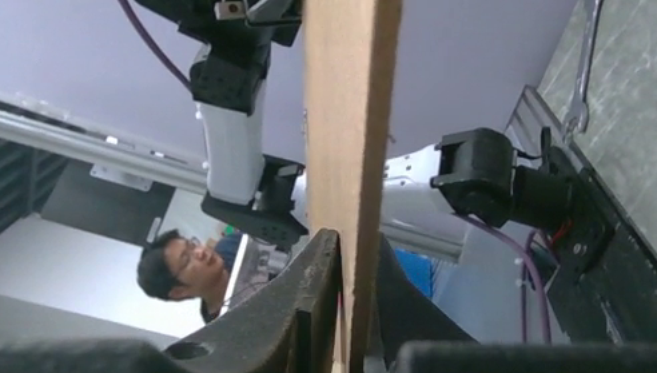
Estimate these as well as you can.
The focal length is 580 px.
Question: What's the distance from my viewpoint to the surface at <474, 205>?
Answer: Its depth is about 58.1 cm.

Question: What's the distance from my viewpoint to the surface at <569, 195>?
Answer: Its depth is about 59.7 cm.

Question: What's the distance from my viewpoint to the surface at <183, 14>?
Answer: Its depth is about 46.2 cm.

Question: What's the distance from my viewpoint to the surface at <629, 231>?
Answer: Its depth is about 50.0 cm.

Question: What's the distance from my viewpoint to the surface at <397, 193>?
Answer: Its depth is about 62.1 cm.

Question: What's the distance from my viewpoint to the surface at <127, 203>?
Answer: Its depth is about 115.2 cm.

